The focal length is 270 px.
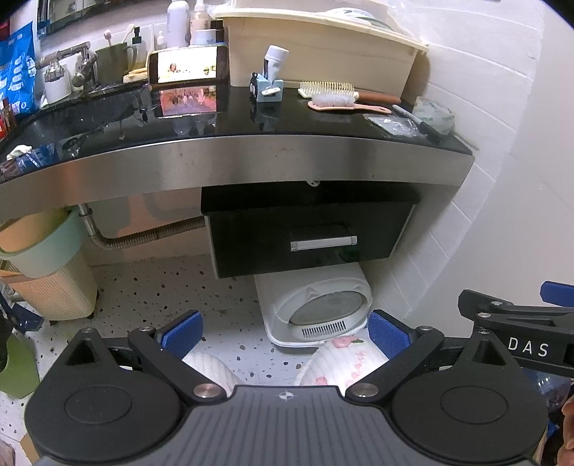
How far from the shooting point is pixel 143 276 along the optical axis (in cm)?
105.8

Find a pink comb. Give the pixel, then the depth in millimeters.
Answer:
(349, 107), 394 millimeters

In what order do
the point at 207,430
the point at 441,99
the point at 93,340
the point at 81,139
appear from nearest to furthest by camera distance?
the point at 207,430 → the point at 93,340 → the point at 81,139 → the point at 441,99

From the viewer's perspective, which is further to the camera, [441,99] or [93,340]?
[441,99]

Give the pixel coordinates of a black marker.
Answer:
[416, 119]

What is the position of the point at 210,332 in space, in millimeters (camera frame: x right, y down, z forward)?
(-291, 311, 938)

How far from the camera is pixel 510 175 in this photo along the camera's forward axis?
1.066 feet

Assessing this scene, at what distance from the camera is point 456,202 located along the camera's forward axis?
0.469m

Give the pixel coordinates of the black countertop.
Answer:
[222, 122]

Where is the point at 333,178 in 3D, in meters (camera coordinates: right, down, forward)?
(0.065, -0.104, 0.379)

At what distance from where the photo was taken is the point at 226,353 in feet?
2.902

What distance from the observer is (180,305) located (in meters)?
0.999

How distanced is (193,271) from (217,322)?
27.0 cm

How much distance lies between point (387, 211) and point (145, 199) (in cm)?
83.4

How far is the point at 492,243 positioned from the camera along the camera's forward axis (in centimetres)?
38.7

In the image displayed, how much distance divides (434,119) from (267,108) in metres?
0.307

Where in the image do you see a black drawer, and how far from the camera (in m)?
(309, 233), 0.546 m

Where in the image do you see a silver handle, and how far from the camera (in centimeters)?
[323, 244], 55.8 centimeters

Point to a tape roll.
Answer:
(434, 115)

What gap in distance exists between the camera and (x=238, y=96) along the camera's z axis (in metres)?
0.402

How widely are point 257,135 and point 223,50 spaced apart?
12.57 inches

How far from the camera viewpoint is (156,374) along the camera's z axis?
6.8cm

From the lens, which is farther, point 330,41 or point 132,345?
point 330,41
